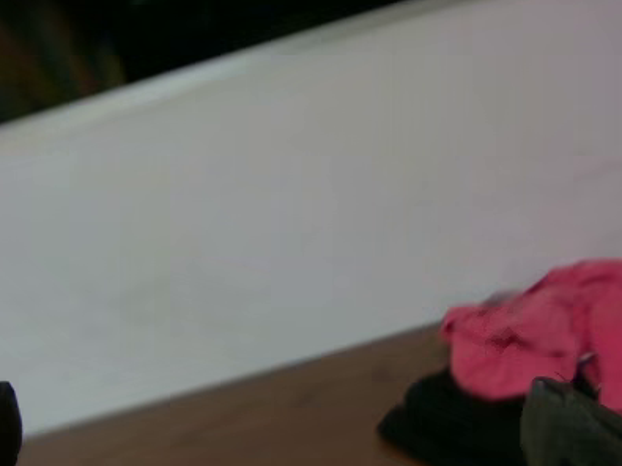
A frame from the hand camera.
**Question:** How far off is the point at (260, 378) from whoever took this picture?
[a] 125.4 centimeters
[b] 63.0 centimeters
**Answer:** [b] 63.0 centimeters

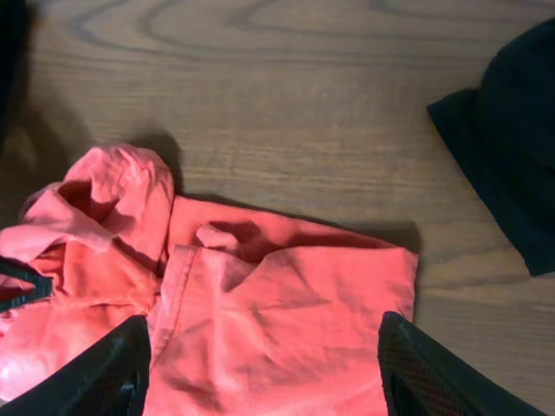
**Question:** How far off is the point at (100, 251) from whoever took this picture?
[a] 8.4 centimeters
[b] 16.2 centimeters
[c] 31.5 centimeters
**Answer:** [c] 31.5 centimeters

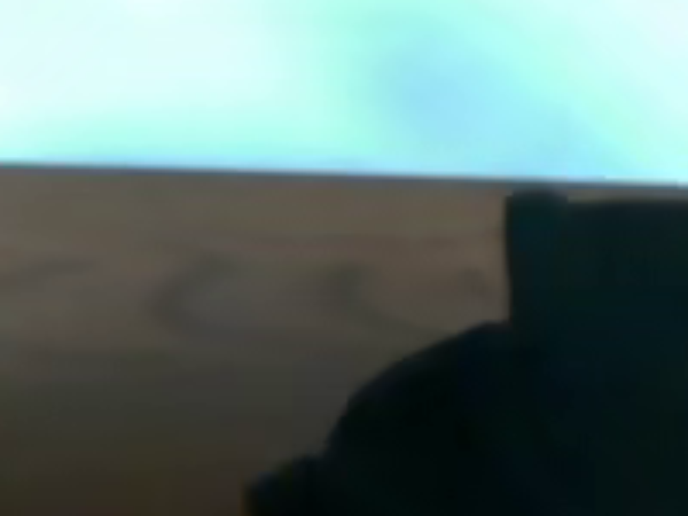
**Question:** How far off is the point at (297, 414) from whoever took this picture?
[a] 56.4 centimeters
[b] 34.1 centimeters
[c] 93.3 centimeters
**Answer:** [a] 56.4 centimeters

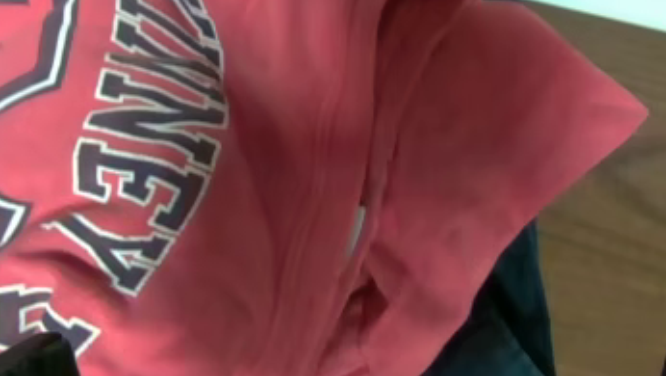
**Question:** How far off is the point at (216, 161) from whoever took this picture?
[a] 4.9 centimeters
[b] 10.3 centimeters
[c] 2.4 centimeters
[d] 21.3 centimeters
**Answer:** [d] 21.3 centimeters

